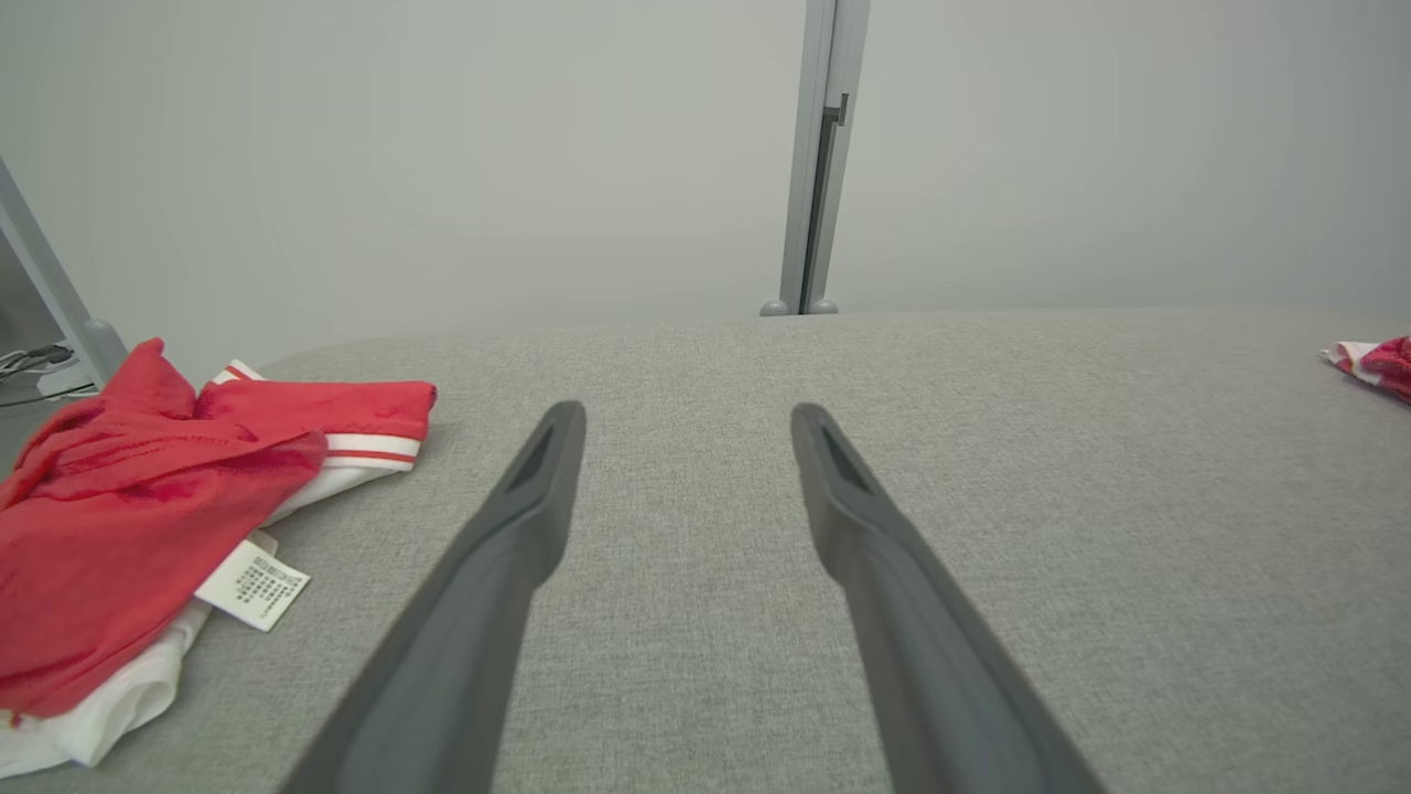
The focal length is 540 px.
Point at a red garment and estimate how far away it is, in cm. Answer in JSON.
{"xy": [159, 470], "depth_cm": 20.8}
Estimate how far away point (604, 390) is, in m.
0.34
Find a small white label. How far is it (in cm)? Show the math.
Position in the image: (251, 588)
Edge pixels: (220, 566), (286, 607)
Size in pixels = √((286 - 220)² + (607 - 566)²) = 78 px
Actual size ≈ 3.0 cm
Depth = focal length × actual size / size in pixels = 540 × 3.0 / 78 = 20.8 cm
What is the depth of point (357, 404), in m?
0.27
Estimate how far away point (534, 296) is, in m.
0.72
